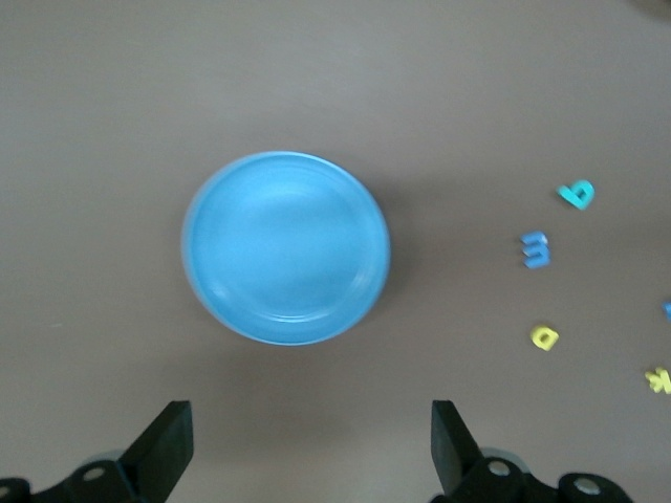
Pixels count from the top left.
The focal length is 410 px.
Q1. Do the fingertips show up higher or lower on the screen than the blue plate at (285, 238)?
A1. The fingertips are lower in the shot.

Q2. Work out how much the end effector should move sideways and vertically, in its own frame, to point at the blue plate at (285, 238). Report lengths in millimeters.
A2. Go 44 mm left and 58 mm up.

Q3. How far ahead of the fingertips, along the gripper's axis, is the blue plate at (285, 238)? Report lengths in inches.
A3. Around 10.1 in forward.

